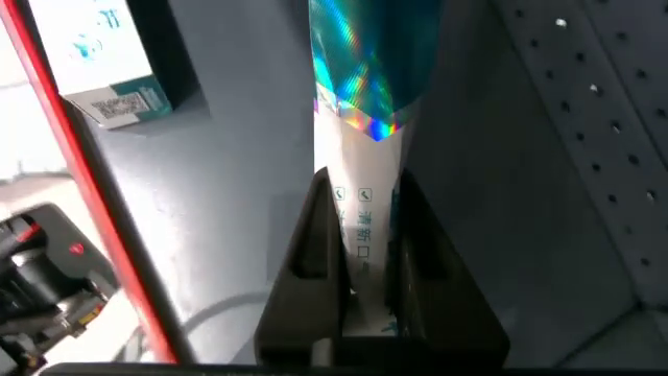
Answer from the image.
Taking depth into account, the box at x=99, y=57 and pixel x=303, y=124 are one hundred eight millimetres apart.
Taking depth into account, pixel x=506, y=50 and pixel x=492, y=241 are one hundred forty-two millimetres apart.
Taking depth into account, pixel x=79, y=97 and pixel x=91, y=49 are twenty-two millimetres apart.
